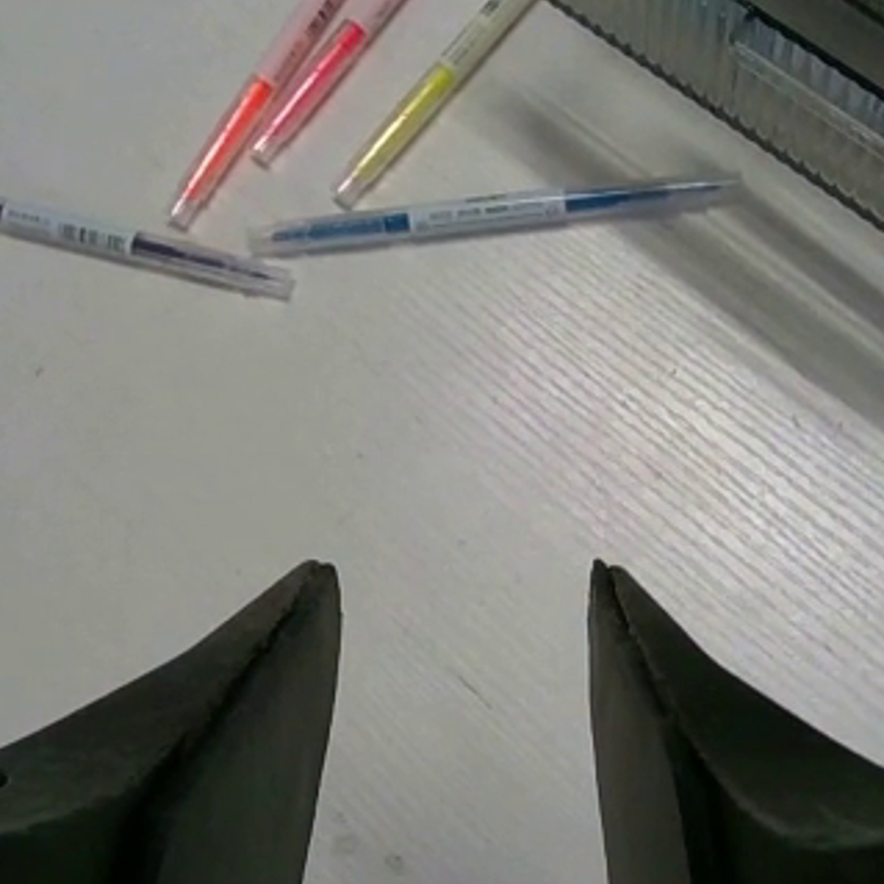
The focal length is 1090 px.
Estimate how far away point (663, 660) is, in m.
0.107
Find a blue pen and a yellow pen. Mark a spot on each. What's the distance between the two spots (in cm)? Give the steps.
Blue pen: at (516, 211), depth ≈ 33.0 cm
Yellow pen: at (400, 128), depth ≈ 34.3 cm
Offset in the image plane ≈ 4.7 cm
Depth offset = 34.3 − 33.0 = 1.3 cm
Distance = √(offset in the image plane² + depth offset²) = √(4.7² + 1.3²) = 4.9 cm
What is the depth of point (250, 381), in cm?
33.7
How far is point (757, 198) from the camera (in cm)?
32.8
